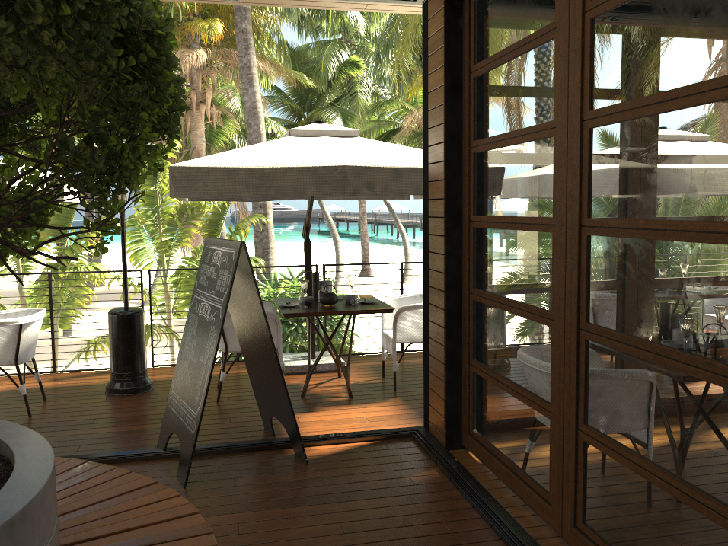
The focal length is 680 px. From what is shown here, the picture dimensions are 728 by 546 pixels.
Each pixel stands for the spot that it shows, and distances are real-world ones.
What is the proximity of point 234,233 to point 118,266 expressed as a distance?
129 feet

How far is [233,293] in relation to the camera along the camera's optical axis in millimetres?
4443

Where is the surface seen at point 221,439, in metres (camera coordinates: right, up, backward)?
(-0.98, -1.15, -4.66)

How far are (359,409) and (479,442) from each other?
137 centimetres

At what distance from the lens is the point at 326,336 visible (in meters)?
5.90

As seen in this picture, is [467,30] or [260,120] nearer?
[467,30]

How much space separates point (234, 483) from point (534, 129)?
2.56 m

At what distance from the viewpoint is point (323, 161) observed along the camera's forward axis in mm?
4755

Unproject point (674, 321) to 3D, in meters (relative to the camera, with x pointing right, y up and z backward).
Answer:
(1.09, -0.17, -2.36)

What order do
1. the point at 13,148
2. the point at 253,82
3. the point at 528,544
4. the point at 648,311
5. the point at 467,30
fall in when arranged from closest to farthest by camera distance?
the point at 648,311
the point at 13,148
the point at 528,544
the point at 467,30
the point at 253,82

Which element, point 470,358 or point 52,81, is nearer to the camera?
point 52,81

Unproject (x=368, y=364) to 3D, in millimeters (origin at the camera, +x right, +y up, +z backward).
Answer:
(50, -923, -6836)

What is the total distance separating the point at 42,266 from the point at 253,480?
50.2 meters

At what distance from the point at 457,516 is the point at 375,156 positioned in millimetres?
2654

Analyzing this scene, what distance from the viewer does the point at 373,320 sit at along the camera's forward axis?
22006 mm

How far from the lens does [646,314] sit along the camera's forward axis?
2519 millimetres

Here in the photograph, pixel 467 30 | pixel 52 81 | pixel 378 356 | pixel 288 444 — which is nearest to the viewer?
pixel 52 81

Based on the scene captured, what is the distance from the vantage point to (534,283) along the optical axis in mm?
3387

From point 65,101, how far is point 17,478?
1.11m

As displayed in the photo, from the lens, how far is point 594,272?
9.36ft

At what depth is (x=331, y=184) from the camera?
15.4 ft

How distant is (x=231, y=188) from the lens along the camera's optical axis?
4549 millimetres

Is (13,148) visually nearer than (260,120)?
Yes
